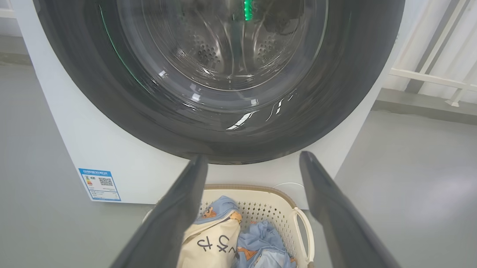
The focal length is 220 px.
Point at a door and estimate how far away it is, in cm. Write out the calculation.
Location: (365, 54)
Endpoints: (63, 65), (383, 65)
Apparent span = 383 - 63 = 320 px
Real span ≈ 47.2 cm
Depth = focal length · real span / apparent span = 220 · 47.2 / 320 = 32.5 cm
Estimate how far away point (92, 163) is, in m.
0.446
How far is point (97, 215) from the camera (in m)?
0.514
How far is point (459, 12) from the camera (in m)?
1.169
